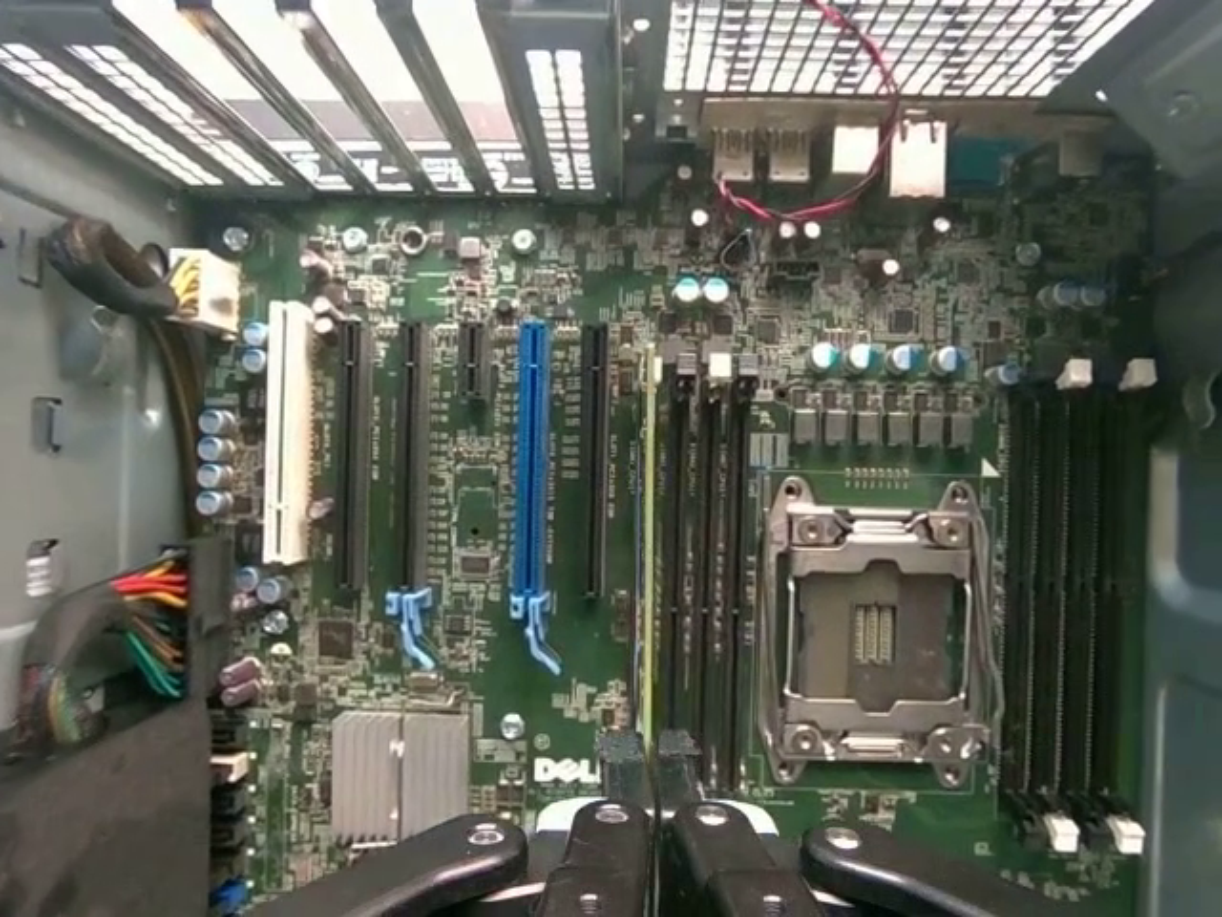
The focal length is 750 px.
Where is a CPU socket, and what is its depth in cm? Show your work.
Pixel: (875, 669)
Opposite edges: (873, 761), (879, 509)
Size in pixels = sqrt((879 - 873)^2 + (761 - 509)^2) = 252 px
Actual size ≈ 8.4 cm
Depth = focal length * actual size / size in pixels = 750 * 8.4 / 252 = 25.0 cm
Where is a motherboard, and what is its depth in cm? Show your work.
Pixel: (783, 488)
Opposite edges: (205, 513), (1140, 534)
Size in pixels = sqrt((1140 - 205)^2 + (534 - 513)^2) = 935 px
Actual size ≈ 31.5 cm
Depth = focal length * actual size / size in pixels = 750 * 31.5 / 935 = 25.3 cm
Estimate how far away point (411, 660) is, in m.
0.26
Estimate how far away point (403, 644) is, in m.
0.26
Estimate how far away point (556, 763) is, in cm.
25.6
